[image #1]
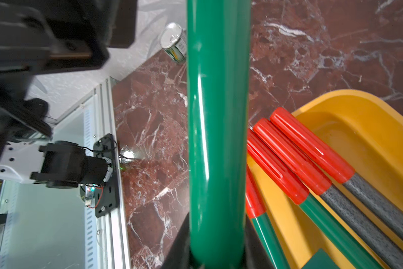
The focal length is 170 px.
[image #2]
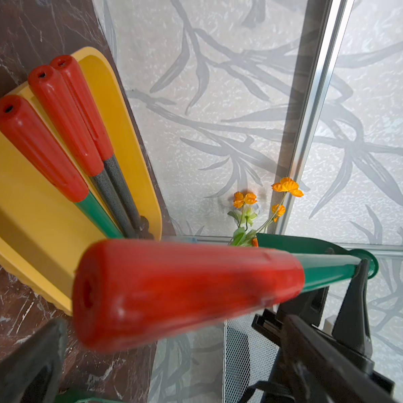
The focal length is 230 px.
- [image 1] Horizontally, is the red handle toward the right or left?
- right
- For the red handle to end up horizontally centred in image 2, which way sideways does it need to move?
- right
